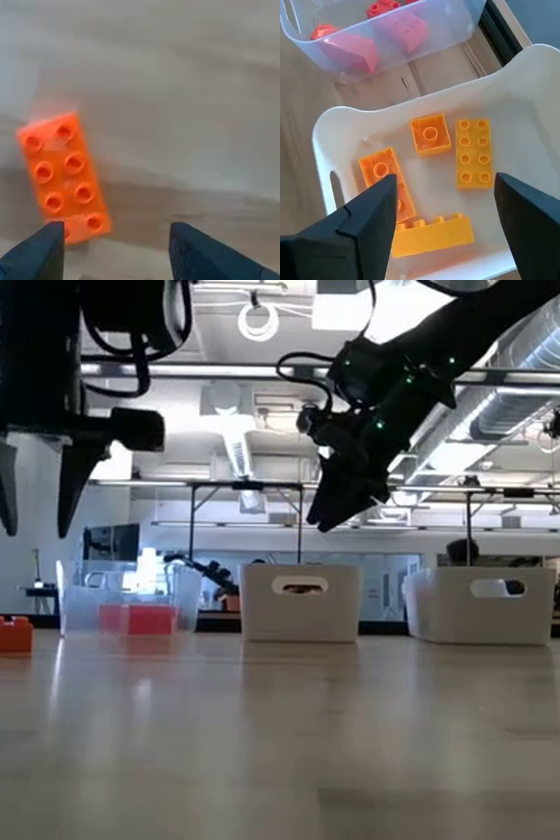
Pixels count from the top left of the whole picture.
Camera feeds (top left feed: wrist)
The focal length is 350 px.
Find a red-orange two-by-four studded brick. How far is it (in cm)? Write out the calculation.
Position in the image: (64, 177)
Edge pixels: (46, 120), (83, 241)
Apparent size = sqrt((83 - 46)**2 + (241 - 120)**2) = 127 px
True size ~ 6.3 cm
Depth = focal length * true size / apparent size = 350 * 6.3 / 127 = 17.4 cm
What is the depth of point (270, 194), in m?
0.193
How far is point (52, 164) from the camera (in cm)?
17.2
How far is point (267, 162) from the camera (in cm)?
19.1
